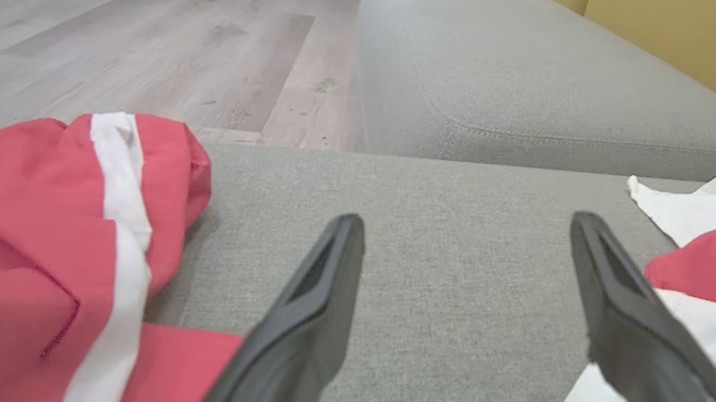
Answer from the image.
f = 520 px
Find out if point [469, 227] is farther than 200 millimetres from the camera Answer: Yes
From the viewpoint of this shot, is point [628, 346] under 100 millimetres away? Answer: Yes
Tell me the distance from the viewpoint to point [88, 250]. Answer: 193 millimetres
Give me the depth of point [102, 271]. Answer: 186 millimetres
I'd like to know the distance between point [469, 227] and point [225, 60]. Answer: 1493 millimetres
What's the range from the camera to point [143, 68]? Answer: 1527 millimetres
